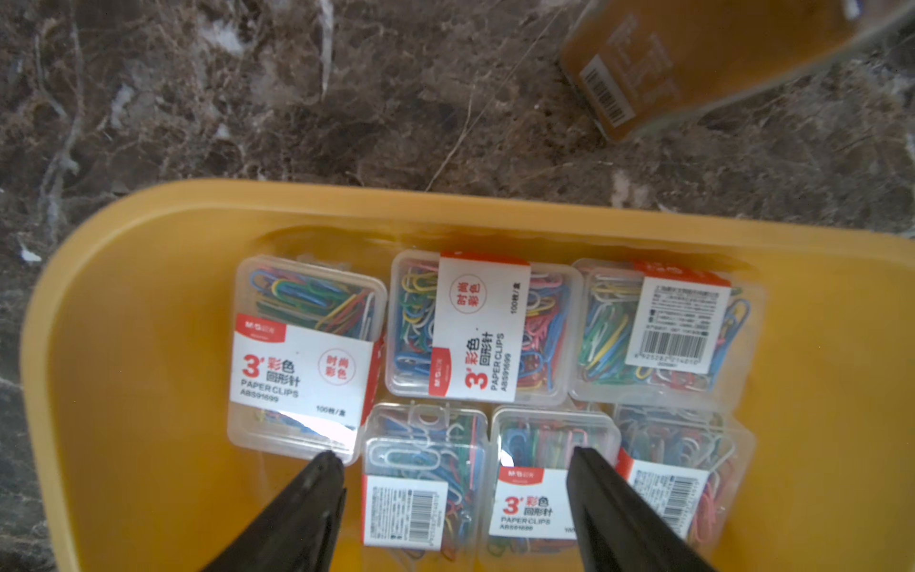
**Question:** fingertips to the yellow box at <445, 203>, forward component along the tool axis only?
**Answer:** approx. 0.007 m

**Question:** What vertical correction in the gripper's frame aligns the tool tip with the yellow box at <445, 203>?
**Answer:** up: 0.071 m

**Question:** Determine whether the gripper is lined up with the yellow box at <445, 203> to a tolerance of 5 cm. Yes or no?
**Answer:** no

